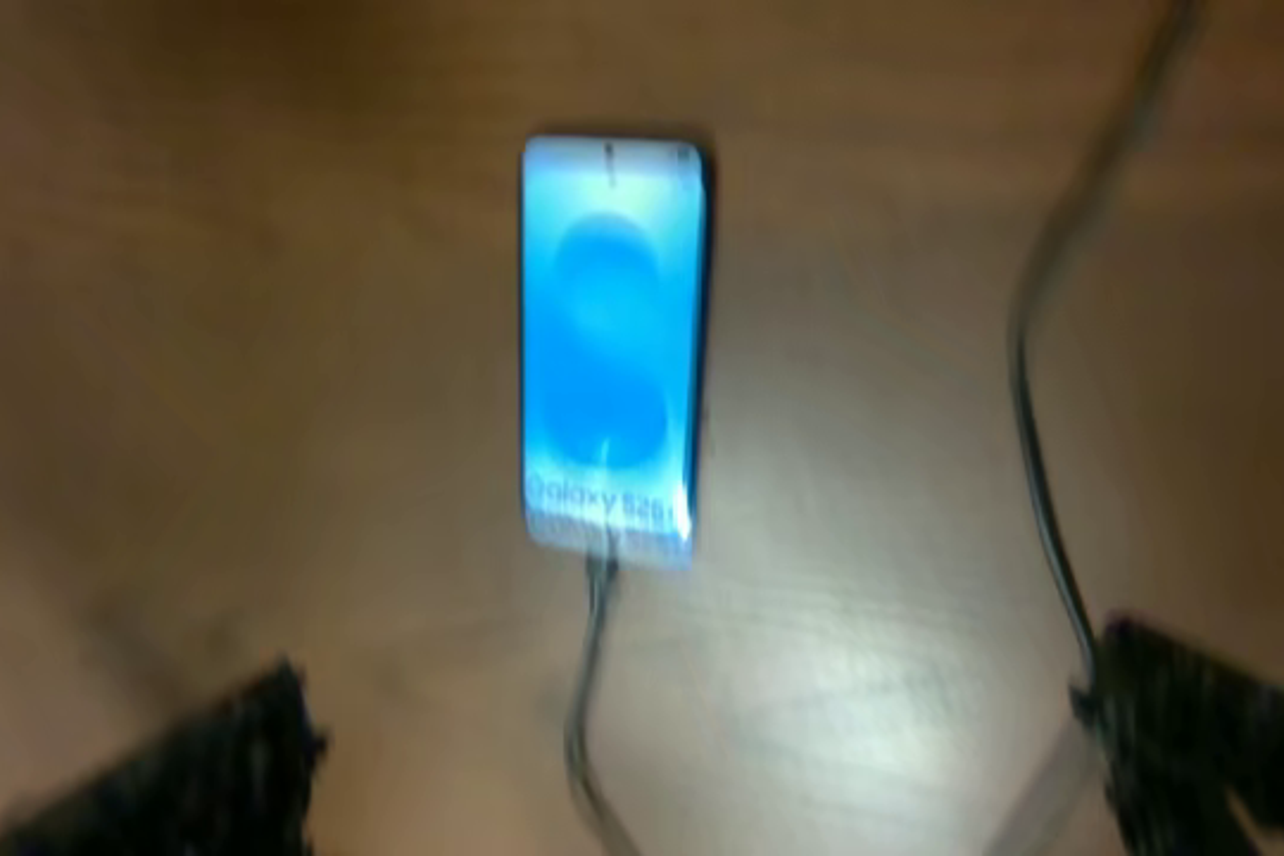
Question: What is the length of the slim rectangular blue-screened phone at its widest or tallest, whichever is longer?
Answer: It measures roughly 162 millimeters.

